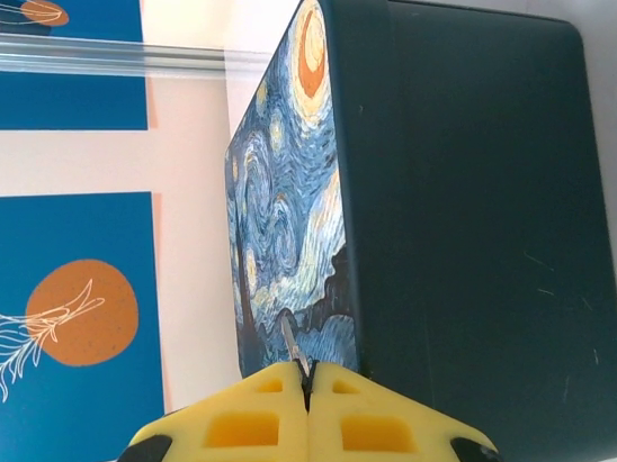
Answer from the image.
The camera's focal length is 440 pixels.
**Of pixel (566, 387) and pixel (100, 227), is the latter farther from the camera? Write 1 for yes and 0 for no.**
1

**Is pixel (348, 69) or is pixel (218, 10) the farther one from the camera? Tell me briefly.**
From the camera's viewpoint, the farther of pixel (348, 69) and pixel (218, 10) is pixel (218, 10).

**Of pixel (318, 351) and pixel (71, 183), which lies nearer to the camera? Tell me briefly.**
Of the two, pixel (318, 351) and pixel (71, 183), the one nearest the camera is pixel (318, 351).

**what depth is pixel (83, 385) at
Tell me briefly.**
The z-distance from the camera to pixel (83, 385) is 662 mm.

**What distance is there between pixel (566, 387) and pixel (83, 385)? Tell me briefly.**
From pixel (566, 387) to pixel (83, 385) it is 713 mm.

